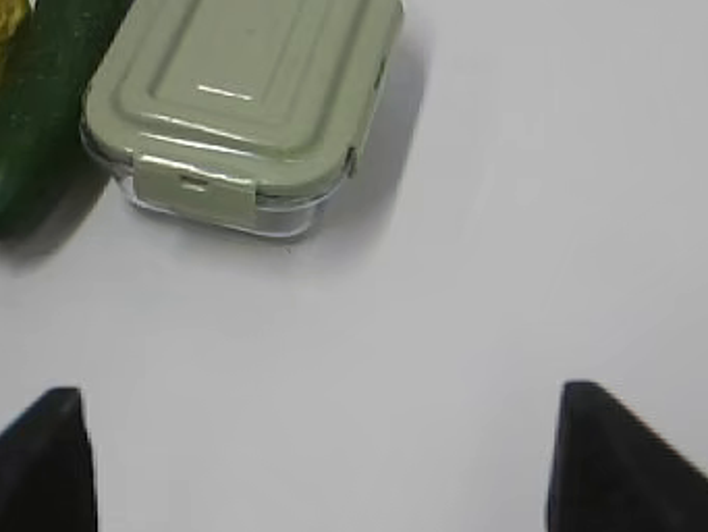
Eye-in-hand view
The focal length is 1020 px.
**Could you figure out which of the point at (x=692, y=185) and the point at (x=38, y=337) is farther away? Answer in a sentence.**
Out of the point at (x=692, y=185) and the point at (x=38, y=337), the one further from the camera is the point at (x=692, y=185).

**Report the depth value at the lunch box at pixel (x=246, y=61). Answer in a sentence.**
From the viewpoint of this photo, the lunch box at pixel (x=246, y=61) is 0.385 m away.

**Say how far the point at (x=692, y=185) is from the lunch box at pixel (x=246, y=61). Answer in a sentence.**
From the point at (x=692, y=185) to the lunch box at pixel (x=246, y=61) it is 0.199 m.

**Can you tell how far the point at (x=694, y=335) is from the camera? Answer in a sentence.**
The camera is separated from the point at (x=694, y=335) by 0.399 m.

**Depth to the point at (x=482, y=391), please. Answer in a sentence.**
From the lens, the point at (x=482, y=391) is about 0.379 m away.

